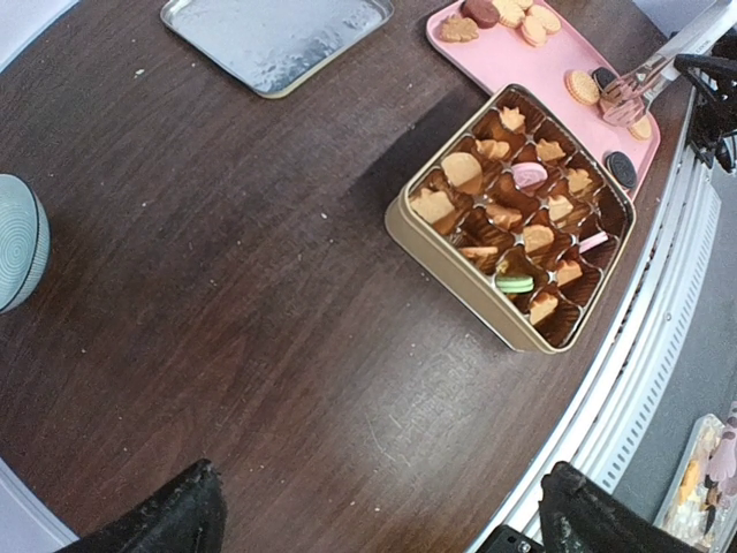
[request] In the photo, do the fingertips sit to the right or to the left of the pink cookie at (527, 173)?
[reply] left
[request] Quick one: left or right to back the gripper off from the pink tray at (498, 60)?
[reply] left
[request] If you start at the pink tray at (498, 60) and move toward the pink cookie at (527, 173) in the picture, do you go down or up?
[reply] down
